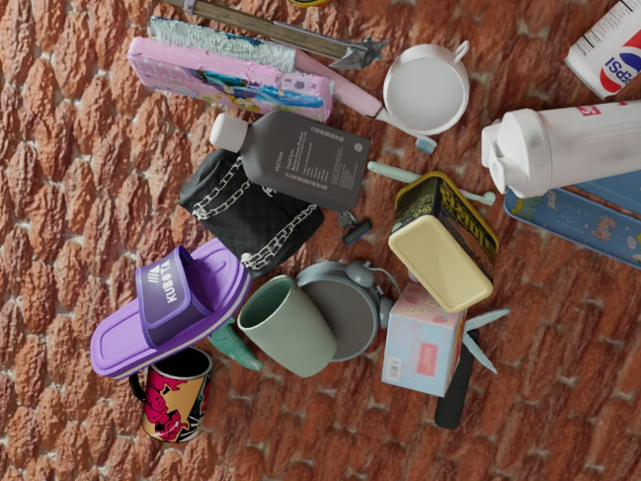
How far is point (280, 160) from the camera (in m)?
0.987
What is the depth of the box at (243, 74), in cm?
103.1
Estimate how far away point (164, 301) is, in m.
1.076
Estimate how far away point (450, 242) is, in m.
1.002
